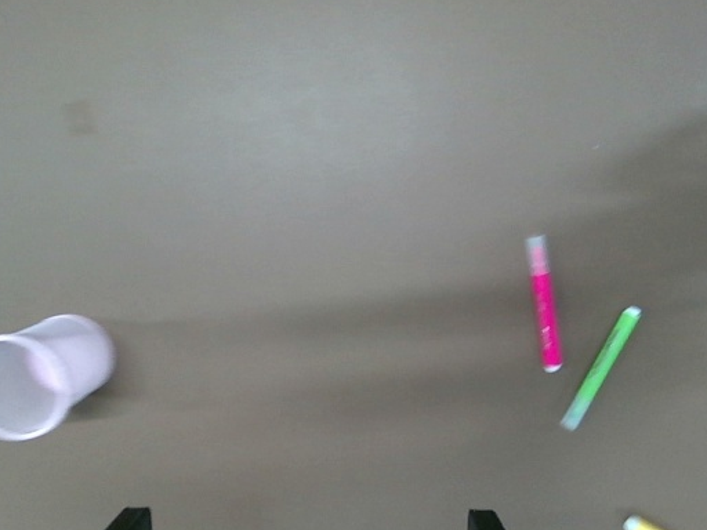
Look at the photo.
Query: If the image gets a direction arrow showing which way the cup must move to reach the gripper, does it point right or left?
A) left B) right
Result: B)
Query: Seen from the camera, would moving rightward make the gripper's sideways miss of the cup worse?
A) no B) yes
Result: B)
